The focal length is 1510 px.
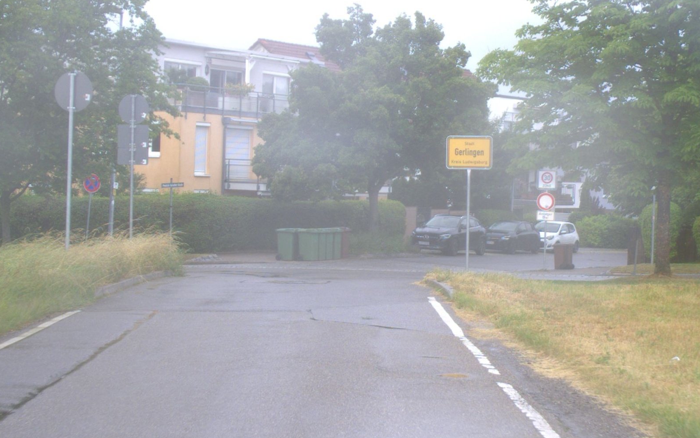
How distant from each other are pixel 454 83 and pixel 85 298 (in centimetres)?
3709

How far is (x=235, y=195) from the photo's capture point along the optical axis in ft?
182

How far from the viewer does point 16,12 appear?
36.2 meters

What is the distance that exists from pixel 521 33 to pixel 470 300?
451 inches

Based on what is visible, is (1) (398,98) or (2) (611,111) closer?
(2) (611,111)

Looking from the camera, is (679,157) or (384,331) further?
(679,157)

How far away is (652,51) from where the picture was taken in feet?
99.3

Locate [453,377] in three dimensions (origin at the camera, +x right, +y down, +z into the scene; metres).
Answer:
(0.86, 1.32, 12.65)

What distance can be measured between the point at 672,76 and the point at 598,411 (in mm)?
20502

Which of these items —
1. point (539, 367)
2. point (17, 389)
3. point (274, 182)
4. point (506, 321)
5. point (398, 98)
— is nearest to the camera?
point (17, 389)

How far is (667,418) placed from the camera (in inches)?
397

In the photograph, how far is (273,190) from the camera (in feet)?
205

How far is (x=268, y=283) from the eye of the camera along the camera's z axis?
25.7 metres

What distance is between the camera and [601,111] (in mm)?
29370

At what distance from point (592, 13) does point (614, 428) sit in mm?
22602

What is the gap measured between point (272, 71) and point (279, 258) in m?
21.4

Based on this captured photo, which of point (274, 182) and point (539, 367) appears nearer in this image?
point (539, 367)

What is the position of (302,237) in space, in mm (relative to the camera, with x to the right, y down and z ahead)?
(-1581, 596, 50409)

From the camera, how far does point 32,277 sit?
19.1m

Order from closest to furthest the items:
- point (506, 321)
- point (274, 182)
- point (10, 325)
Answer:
point (10, 325), point (506, 321), point (274, 182)

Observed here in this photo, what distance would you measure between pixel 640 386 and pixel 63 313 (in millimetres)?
9118

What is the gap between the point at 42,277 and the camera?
19053 millimetres

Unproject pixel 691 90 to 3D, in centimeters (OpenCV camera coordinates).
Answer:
(653, -243, 2879)
